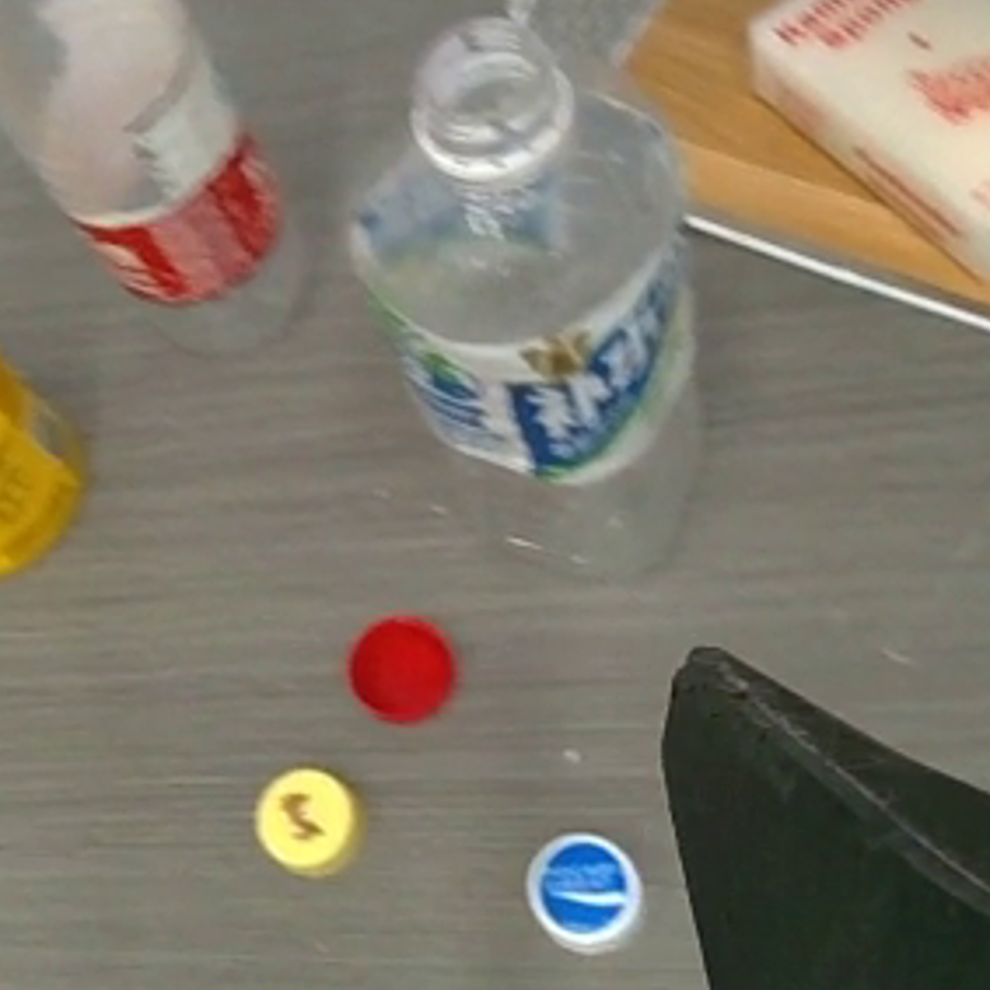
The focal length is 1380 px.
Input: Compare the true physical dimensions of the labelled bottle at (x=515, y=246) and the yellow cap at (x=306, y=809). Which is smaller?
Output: yellow cap
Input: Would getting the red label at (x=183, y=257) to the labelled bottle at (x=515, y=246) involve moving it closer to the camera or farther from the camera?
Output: closer
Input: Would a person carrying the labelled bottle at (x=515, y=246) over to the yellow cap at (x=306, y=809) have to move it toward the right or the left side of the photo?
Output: left
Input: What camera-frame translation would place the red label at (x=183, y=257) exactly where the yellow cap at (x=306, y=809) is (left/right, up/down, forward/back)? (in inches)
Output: right 1.5, down 6.6, back 0.9
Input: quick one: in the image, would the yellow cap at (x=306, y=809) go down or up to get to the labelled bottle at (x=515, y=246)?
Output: up
